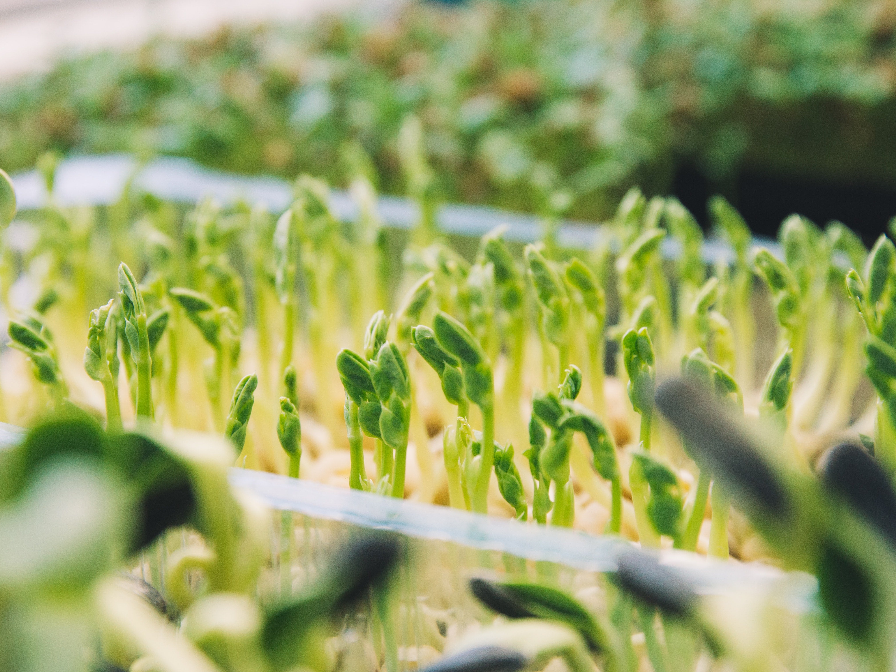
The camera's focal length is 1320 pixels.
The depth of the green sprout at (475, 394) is 279 millimeters.
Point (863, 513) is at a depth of 195 millimeters.
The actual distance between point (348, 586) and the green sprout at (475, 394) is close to 87 millimeters.
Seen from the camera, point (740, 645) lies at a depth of 195 millimeters.
